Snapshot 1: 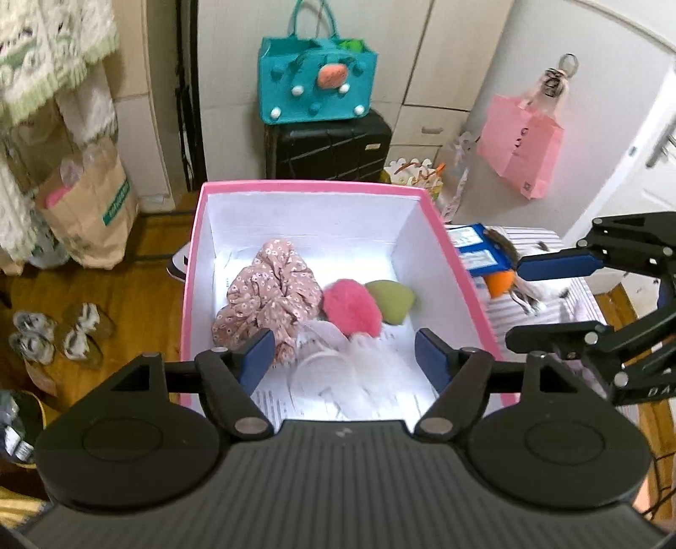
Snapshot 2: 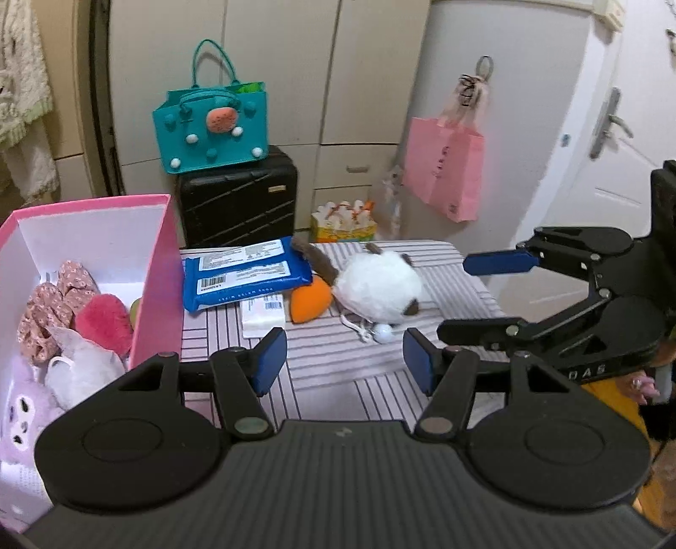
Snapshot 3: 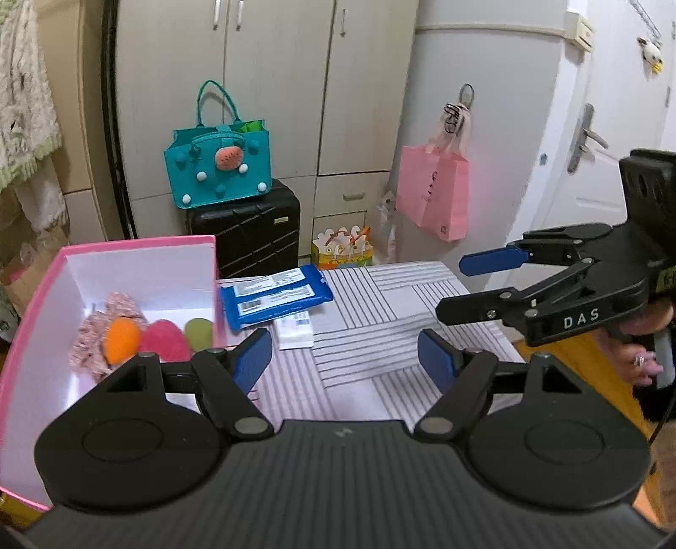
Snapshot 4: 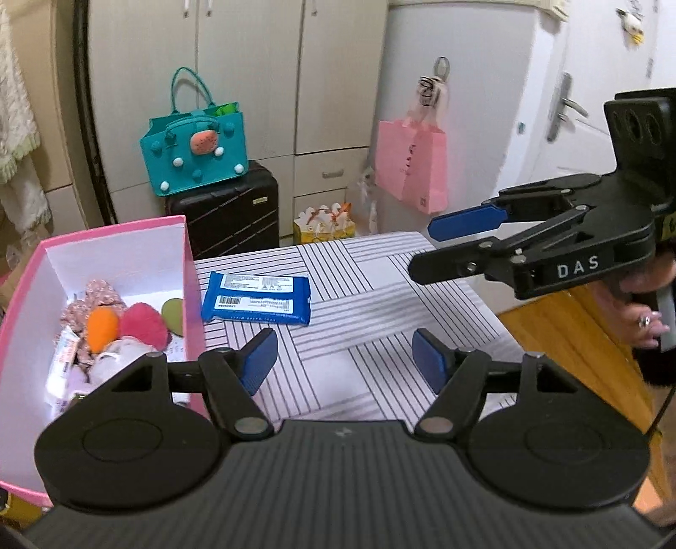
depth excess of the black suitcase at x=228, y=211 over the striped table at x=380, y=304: 48.7 cm
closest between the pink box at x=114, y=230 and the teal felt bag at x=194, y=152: the pink box
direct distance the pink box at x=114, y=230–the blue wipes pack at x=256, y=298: 18.3 cm
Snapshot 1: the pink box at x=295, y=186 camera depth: 25.4 cm
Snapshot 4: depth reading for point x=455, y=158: 86.7 cm
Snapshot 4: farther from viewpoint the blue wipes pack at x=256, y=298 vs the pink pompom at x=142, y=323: the blue wipes pack
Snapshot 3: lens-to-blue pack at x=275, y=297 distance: 35.4 cm
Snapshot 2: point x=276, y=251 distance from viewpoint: 31.1 cm
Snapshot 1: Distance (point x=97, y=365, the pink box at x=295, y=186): 96.9 cm
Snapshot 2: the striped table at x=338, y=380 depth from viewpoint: 25.7 cm
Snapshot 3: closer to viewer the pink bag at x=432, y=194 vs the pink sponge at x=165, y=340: the pink sponge
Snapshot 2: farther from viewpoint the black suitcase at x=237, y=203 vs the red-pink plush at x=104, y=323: the black suitcase
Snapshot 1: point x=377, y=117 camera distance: 85.3 cm
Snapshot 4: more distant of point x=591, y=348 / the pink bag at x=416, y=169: point x=591, y=348
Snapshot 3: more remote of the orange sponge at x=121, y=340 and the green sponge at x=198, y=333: the green sponge
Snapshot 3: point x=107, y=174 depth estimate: 93.1 cm
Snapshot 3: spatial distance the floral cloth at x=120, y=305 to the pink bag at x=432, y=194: 91.2 cm
